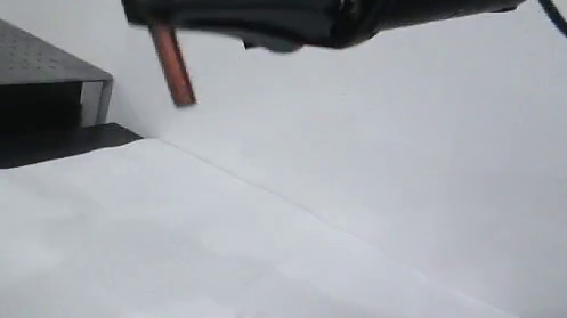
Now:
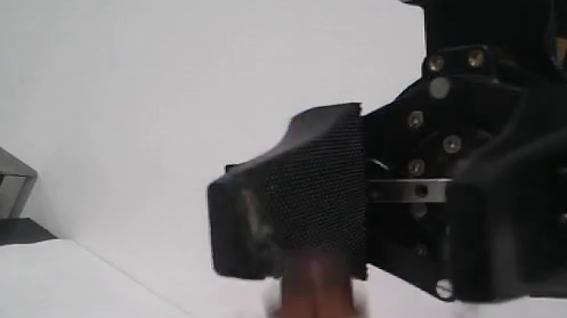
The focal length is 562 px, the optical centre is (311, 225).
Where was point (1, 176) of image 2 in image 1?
[79, 83]
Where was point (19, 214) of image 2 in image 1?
[105, 120]
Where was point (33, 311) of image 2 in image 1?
[133, 208]
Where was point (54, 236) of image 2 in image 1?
[140, 137]
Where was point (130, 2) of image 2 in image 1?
out of view
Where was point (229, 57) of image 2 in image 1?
out of view
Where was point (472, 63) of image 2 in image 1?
moved
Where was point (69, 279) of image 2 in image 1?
[160, 176]
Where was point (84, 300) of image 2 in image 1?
[178, 193]
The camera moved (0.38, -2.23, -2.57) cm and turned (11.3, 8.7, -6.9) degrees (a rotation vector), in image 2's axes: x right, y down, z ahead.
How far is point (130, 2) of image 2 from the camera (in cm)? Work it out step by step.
Same point in image 1: out of view, so can't triangulate
Depth by eye ≈ 81.6 cm
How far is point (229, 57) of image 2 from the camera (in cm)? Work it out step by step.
Same point in image 1: out of view, so can't triangulate
Depth by eye ≈ 77.2 cm
